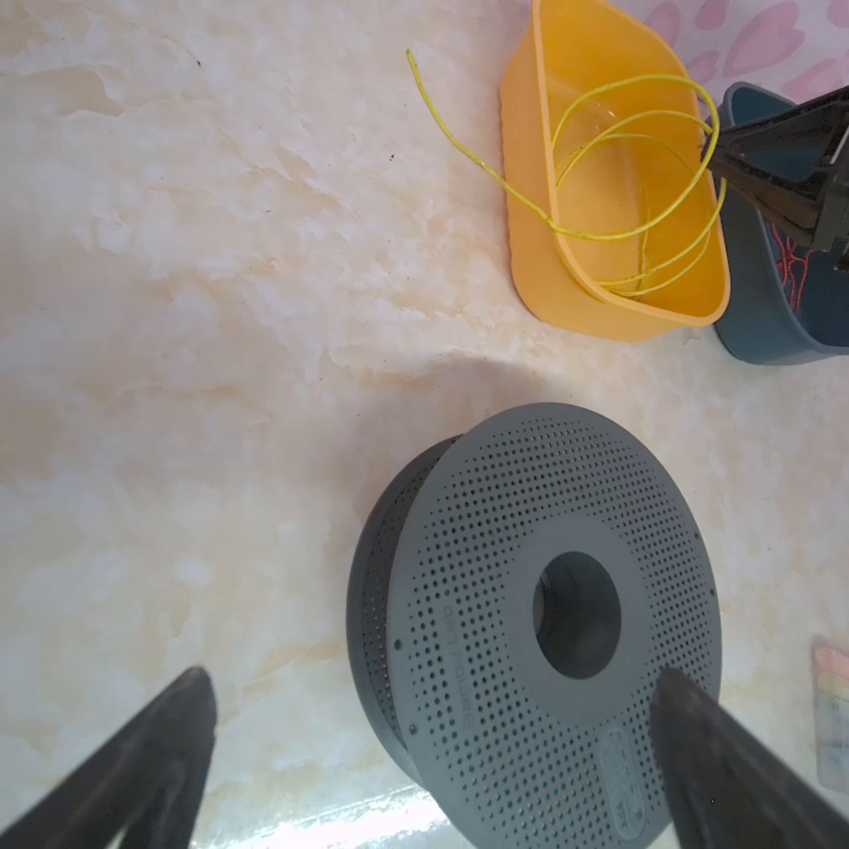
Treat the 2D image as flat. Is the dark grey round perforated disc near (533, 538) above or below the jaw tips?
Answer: Above.
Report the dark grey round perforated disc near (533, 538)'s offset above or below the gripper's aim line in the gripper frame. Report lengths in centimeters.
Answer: Down: 6.1 centimeters.
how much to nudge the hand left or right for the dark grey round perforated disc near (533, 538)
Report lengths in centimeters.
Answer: Right: 5.3 centimeters.
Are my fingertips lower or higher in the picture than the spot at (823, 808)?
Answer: Higher.
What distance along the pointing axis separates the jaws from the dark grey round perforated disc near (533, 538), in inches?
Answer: 4.7 inches.
